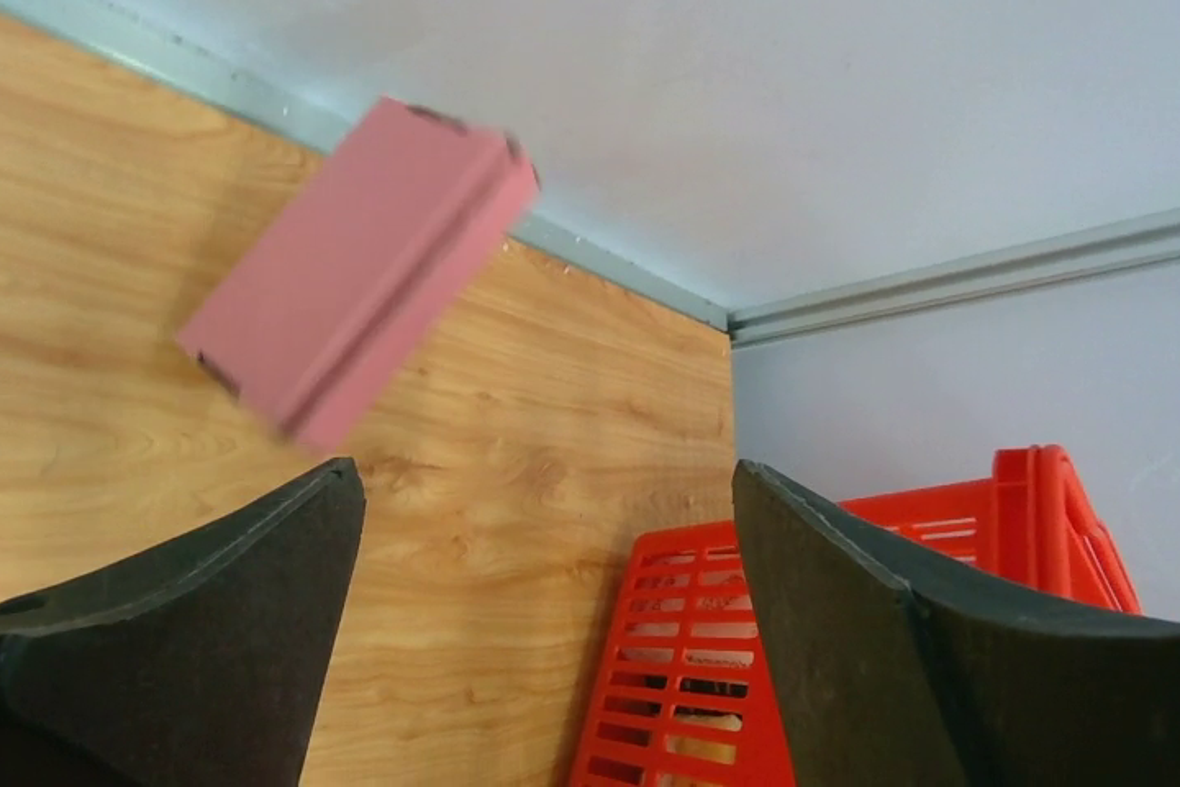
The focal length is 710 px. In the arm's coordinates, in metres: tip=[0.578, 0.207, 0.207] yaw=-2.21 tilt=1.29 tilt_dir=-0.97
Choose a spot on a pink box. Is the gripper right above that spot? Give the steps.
Pink box: pixel (305, 328)
Going straight down, the gripper lands at: (184, 521)
Error right in the image: about 0.013 m
Error up in the image: about 0.067 m
Image right, in the arm's axes = (cos(yaw), sin(yaw)) = (cos(-2.21), sin(-2.21)) = (-0.597, -0.803)
Image up, in the arm's axes = (-sin(yaw), cos(yaw)) = (0.803, -0.597)
Move = error right * image right + error up * image up = 0.013 * (-0.597, -0.803) + 0.067 * (0.803, -0.597) = (0.046, -0.050) m
Goal = tip + move = (0.578, 0.207) + (0.046, -0.050) = (0.624, 0.157) m
Length of the move = sqrt(0.046^2 + (-0.050)^2) = 0.068 m
Lined up (within 0.02 m)? 0.068 >= 0.02, so no
